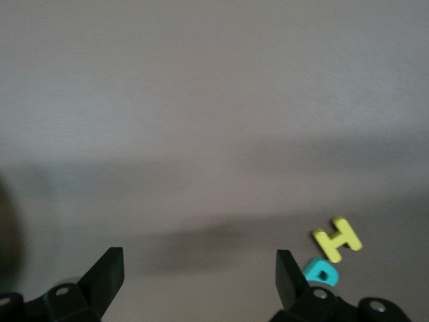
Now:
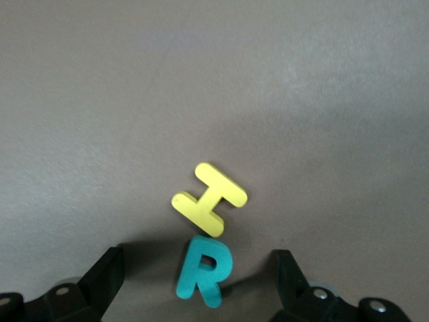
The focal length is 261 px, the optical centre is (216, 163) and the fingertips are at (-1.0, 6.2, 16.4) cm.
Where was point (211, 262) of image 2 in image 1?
[323, 276]
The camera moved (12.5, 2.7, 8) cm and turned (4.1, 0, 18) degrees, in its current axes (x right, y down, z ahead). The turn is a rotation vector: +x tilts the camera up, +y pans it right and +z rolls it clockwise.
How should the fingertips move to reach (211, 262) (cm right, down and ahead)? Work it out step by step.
Same point in image 1: (323, 276)
Lens distortion: small
With the camera's turn undone = (323, 276) rotated by (-4.1, 0, -18) degrees = (360, 258)
Disparity in x = 360 - 211 = 149 px
Pixels from centre = 360 - 216 = 144 px
Depth = (focal length · move right - pixels from centre · move ahead) / disparity = (261 · 12.5 - 144 · 8) / 149 = (3262.5 - 1152) / 149 = 2110.5 / 149 = 14.2 cm
Right of the camera = (x - centre x) · depth / focal length = (211 - 216) · 14.2 / 261 = -0.3 cm
Down from the camera = (y - centre y) · depth / focal length = (262 - 163) · 14.2 / 261 = 5.4 cm
Offset = (right, down, depth) - fingertips = (-0.3, 5.4, 14.2) - (-1.0, 6.2, 16.4) = (0.7, -0.8, -2.2) cm
Between the fingers? maybe
